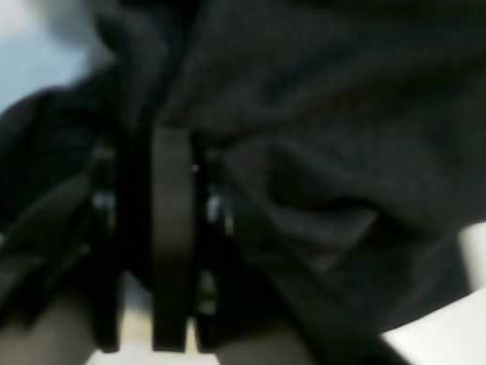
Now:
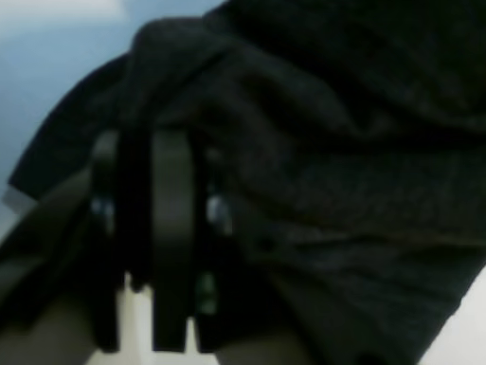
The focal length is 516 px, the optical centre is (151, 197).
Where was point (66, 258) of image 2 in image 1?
on the gripper
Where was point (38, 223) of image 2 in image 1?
on the gripper
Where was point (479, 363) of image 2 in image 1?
out of view
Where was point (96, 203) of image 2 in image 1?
on the gripper
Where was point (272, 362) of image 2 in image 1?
on the gripper
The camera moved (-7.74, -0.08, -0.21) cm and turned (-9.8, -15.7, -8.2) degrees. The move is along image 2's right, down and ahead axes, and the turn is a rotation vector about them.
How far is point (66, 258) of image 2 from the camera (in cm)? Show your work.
Match in image 1: it moves with the camera, so can't triangulate
Estimated depth: about 8.4 cm
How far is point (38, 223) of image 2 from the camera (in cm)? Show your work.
Match in image 1: it moves with the camera, so can't triangulate
Estimated depth: about 9.2 cm
